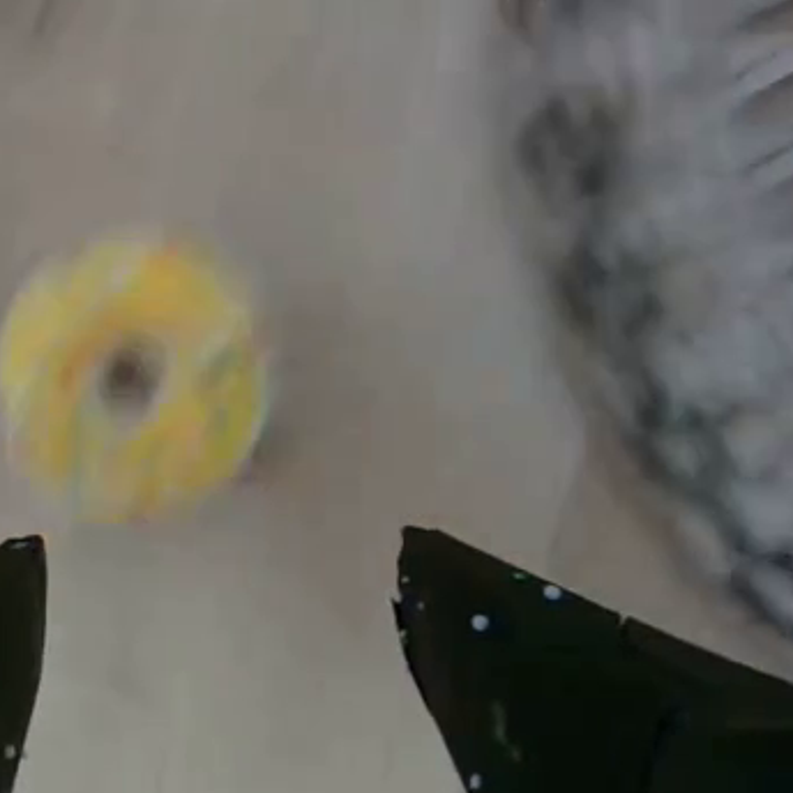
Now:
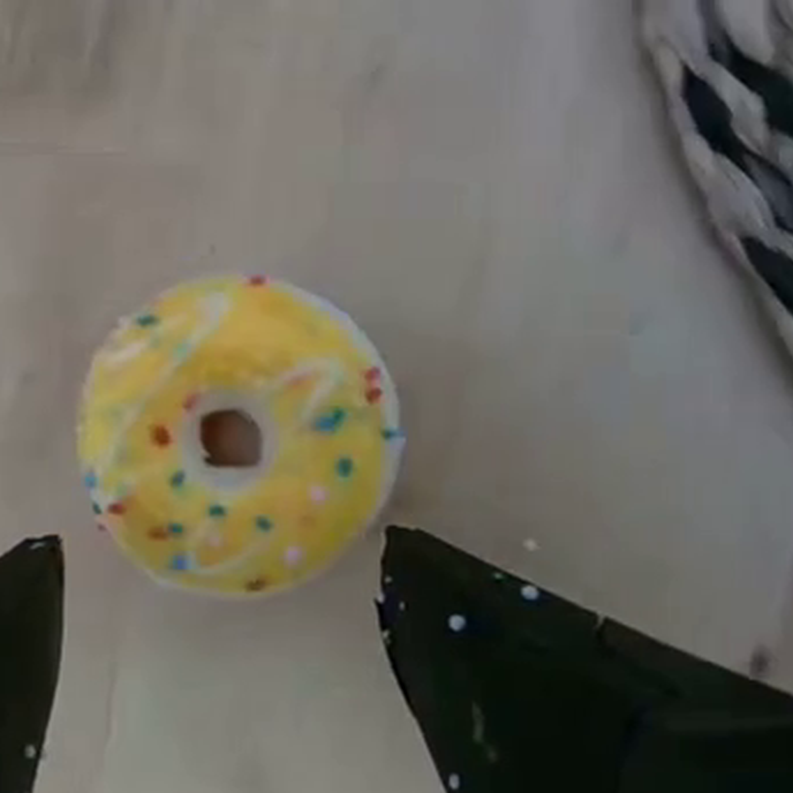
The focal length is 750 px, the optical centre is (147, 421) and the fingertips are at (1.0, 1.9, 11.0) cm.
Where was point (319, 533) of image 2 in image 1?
[198, 470]
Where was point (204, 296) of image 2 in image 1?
[112, 260]
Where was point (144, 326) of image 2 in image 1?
[61, 276]
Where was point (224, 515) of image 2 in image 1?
[118, 450]
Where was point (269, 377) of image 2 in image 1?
[165, 337]
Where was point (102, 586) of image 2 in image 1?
[7, 510]
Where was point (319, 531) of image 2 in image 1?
[198, 468]
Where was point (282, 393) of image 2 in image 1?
[176, 351]
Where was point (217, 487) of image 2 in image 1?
[114, 426]
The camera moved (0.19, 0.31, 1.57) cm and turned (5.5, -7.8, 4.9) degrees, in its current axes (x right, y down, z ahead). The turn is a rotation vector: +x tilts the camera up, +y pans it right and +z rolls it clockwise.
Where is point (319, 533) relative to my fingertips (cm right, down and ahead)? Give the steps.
Same point in image 1: (198, 470)
Lens distortion: small
Without the rotation = (198, 470) rotated by (-5.5, 7.8, -4.9) degrees = (311, 536)
Shift in x = 311 - 319 = -8 px, too small to triangulate
Depth ≈ 10.4 cm
Right of the camera = (x - centre x) * depth / focal length = (319 - 147) * 10.4 / 750 = 2.4 cm
Down from the camera = (y - centre y) * depth / focal length = (533 - 421) * 10.4 / 750 = 1.6 cm
Offset = (right, down, depth) - fingertips = (2.4, 1.6, 10.4) - (1.0, 1.9, 11.0) = (1.4, -0.3, -0.6) cm
If I closed now, would that point be between the fingertips? yes
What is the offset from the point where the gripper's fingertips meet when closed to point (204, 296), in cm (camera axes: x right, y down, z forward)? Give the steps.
Same point in image 1: (112, 260)
Lens distortion: small
Without the rotation = (112, 260) rotated by (-5.5, 7.8, -4.9) degrees = (204, 333)
Shift in y = 333 - 296 = 37 px
Pixels from centre = 333 - 421 = -88 px
Depth = (focal length * move down - pixels from centre * move ahead) / shift = (750 * 0.31 - (-88) * 1.57) / 37 = (232.5 - (-138.16)) / 37 = 370.66 / 37 = 10.0 cm
Right of the camera = (x - centre x) * depth / focal length = (204 - 147) * 10.0 / 750 = 0.8 cm
Down from the camera = (y - centre y) * depth / focal length = (296 - 421) * 10.0 / 750 = -1.7 cm
Offset = (right, down, depth) - fingertips = (0.8, -1.7, 10.0) - (1.0, 1.9, 11.0) = (-0.2, -3.6, -1.0) cm
If I closed now, would that point be between the fingertips? no
